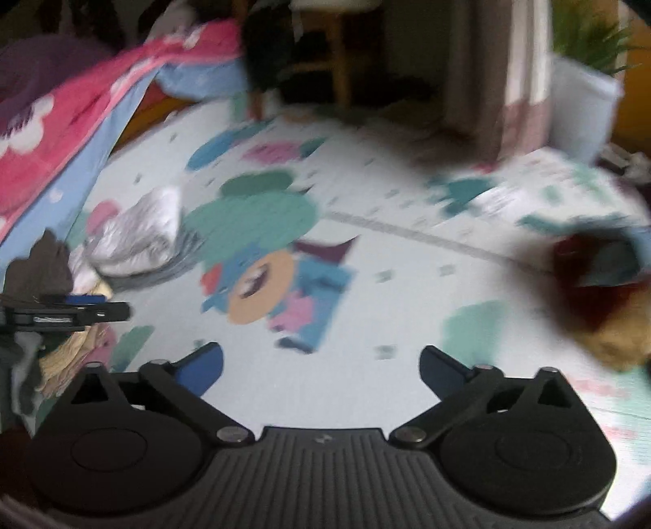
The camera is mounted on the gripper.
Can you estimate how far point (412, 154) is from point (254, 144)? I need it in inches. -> about 20.6 inches
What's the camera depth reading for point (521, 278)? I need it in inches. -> about 18.7 inches
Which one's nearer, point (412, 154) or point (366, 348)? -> point (366, 348)
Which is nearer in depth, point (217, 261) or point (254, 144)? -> point (217, 261)
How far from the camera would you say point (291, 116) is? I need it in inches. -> about 42.9 inches
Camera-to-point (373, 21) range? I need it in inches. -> about 35.4 inches
